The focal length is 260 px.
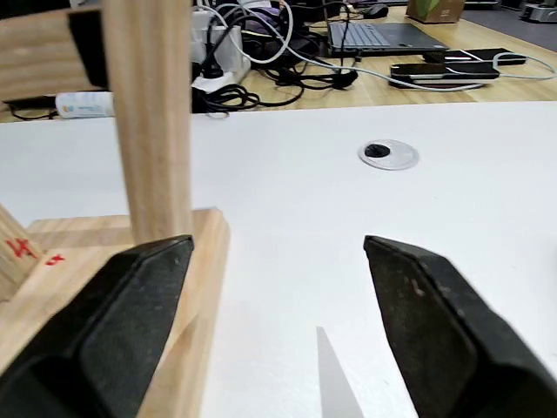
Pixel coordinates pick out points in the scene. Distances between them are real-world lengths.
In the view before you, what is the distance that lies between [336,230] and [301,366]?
0.331 ft

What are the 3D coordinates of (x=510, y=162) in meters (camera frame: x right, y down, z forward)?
(0.222, -0.059, 0.252)

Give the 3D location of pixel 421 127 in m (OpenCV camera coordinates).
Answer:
(0.168, -0.113, 0.311)

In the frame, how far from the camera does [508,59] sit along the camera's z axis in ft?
1.62

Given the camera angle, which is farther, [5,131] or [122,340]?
[5,131]

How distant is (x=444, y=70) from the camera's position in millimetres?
428

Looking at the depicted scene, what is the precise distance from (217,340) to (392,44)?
705mm

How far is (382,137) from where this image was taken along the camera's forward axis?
301mm

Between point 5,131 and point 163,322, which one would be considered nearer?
point 163,322

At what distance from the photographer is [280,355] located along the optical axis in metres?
0.14

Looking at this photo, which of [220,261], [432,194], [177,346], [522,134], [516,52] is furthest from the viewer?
[516,52]

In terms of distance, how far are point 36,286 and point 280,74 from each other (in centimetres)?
48.3

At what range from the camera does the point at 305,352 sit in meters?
0.14

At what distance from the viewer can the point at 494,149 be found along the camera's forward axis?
27.0 centimetres

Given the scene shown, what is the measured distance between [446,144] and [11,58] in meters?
0.33

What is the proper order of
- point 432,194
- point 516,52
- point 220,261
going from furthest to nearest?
point 516,52
point 432,194
point 220,261

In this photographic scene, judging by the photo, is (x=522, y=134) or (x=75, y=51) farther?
(x=522, y=134)

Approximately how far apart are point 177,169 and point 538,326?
0.20 m

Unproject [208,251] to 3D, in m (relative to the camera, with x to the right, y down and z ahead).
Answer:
(-0.042, 0.016, 0.159)

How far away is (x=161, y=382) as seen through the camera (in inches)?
4.30

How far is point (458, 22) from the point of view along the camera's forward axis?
0.84m

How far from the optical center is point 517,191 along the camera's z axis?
223 mm

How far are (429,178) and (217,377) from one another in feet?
0.77
